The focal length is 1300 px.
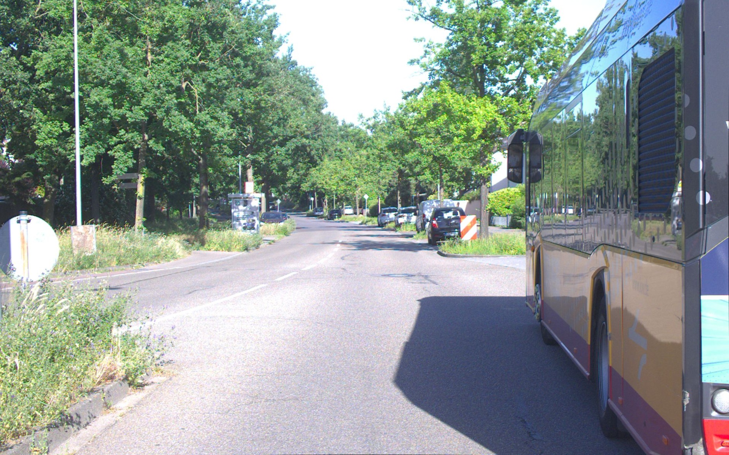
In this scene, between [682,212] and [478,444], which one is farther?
[478,444]

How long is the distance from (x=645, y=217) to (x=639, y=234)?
705 mm

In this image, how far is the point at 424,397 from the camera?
10660 millimetres

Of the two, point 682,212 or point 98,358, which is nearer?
point 682,212

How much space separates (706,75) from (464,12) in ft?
114

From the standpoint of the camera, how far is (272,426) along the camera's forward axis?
9199 millimetres

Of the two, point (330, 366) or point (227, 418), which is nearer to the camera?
point (227, 418)

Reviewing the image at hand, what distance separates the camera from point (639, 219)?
7.42 metres

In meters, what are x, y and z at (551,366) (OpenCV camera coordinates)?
(1.84, 1.39, 12.65)

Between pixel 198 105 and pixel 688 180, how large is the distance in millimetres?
40722

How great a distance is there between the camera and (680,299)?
563 cm

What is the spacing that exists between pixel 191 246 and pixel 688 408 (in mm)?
40098

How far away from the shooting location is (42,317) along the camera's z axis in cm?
962

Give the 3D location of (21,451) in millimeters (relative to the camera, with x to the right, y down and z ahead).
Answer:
(-1955, 1306, 7472)

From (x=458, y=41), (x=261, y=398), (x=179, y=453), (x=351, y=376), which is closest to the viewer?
(x=179, y=453)

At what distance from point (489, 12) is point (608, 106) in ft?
102

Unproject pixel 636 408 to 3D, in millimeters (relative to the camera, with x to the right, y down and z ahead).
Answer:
(1541, 1039, 7299)

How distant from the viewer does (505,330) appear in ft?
54.1

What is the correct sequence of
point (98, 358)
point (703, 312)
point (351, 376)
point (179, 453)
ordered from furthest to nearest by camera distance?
point (351, 376), point (98, 358), point (179, 453), point (703, 312)

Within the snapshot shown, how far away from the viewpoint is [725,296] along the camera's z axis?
5.23 metres

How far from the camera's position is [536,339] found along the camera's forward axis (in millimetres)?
15265

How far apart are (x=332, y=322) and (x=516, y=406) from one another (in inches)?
295

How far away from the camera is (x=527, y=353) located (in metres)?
13.9
